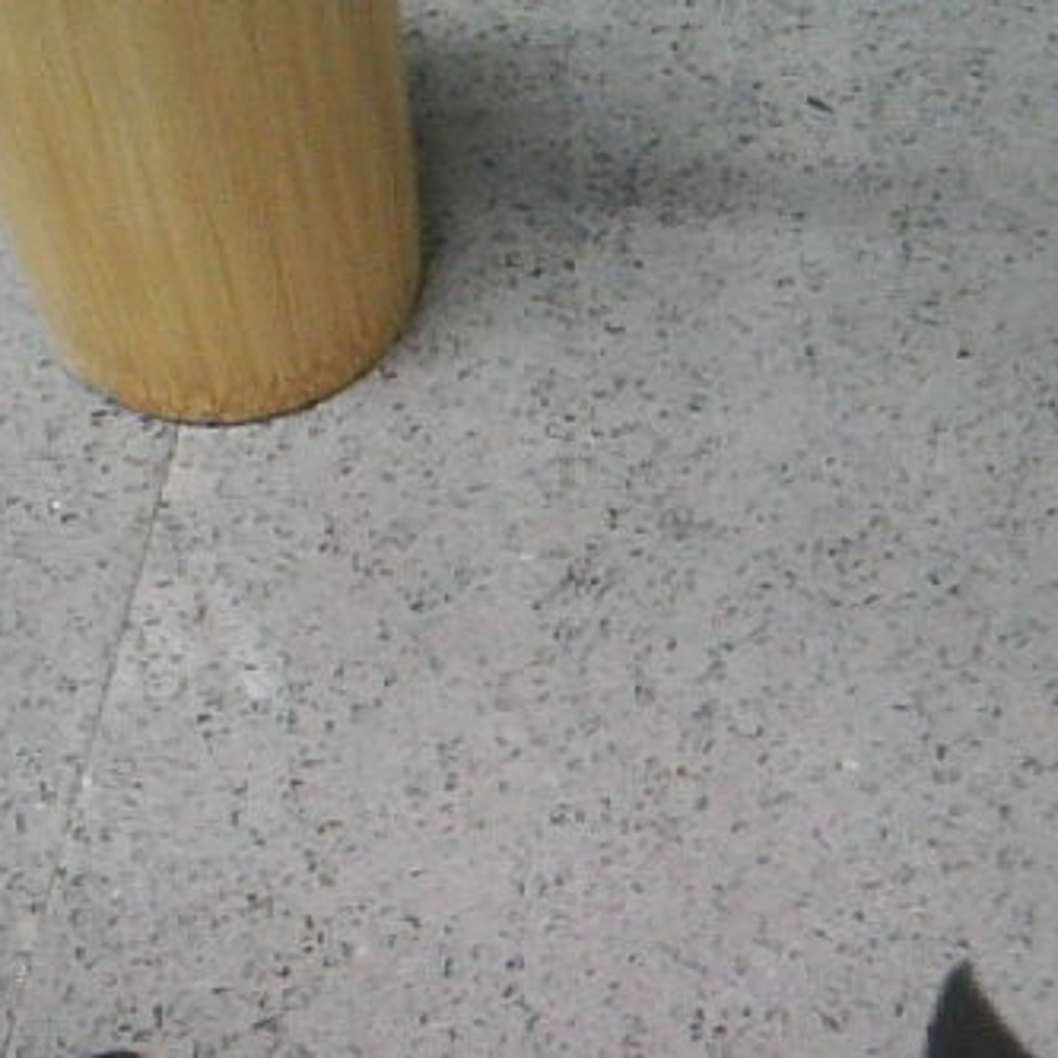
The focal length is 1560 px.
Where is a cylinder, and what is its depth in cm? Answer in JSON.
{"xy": [195, 160], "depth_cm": 26.0}
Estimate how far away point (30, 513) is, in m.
0.304
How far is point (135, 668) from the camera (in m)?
0.287
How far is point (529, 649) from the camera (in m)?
0.287
